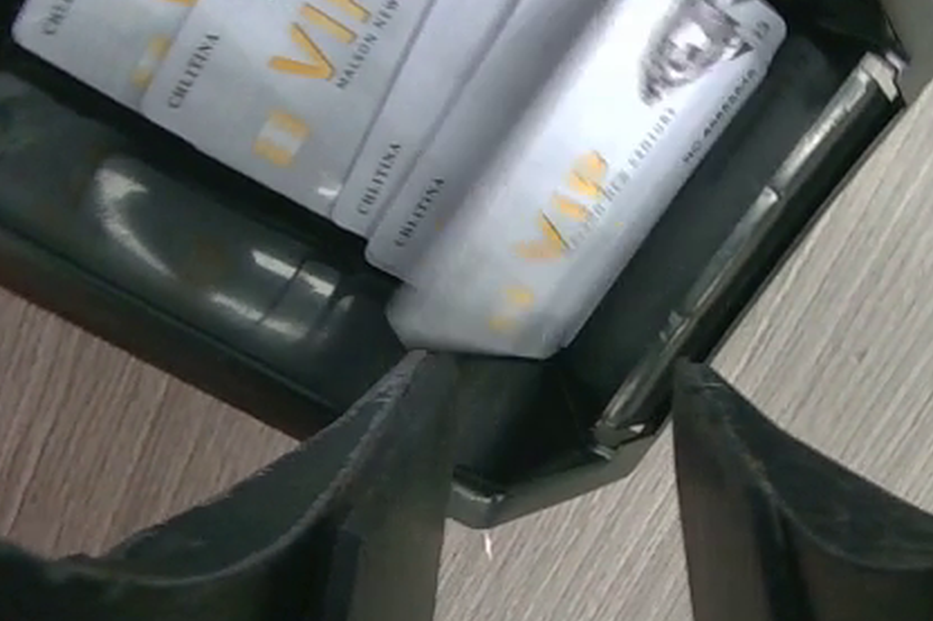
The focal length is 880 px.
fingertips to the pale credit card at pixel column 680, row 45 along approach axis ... 72 millimeters
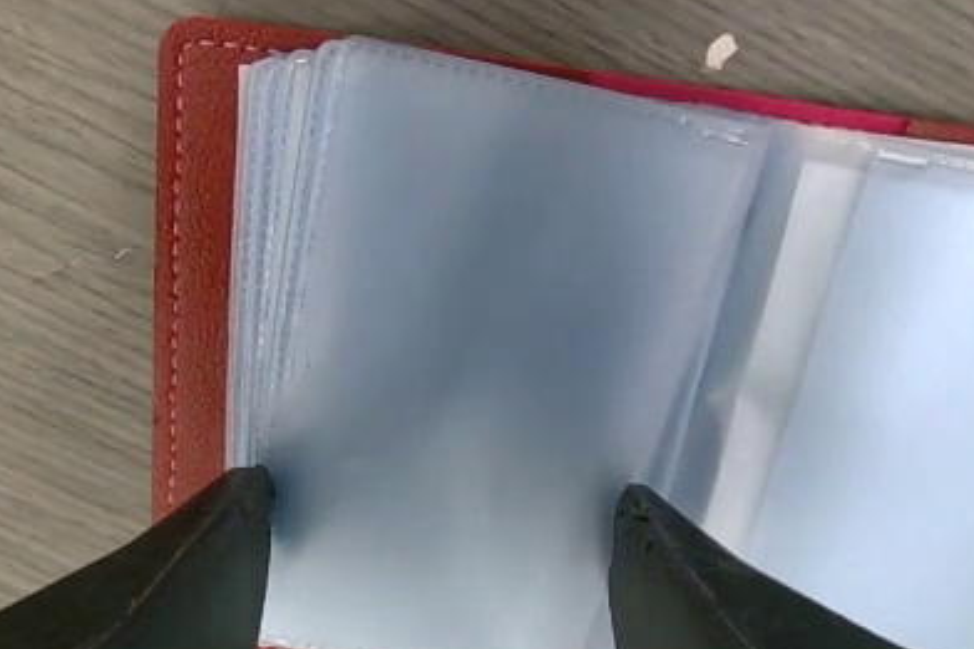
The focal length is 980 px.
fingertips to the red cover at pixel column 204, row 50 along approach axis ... 40 millimeters
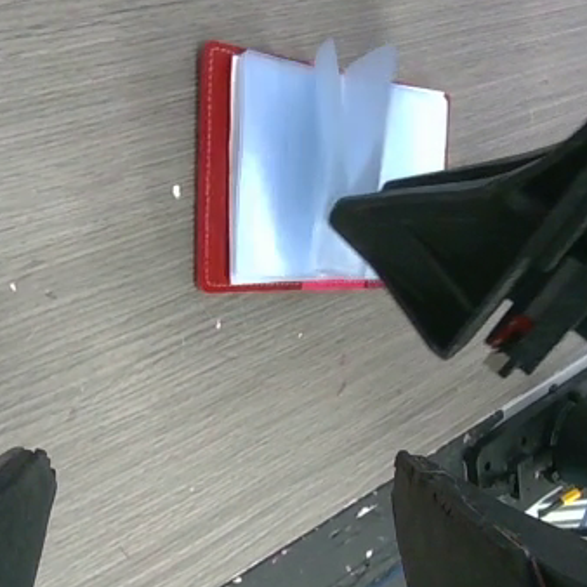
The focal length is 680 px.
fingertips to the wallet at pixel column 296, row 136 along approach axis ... 202 millimeters
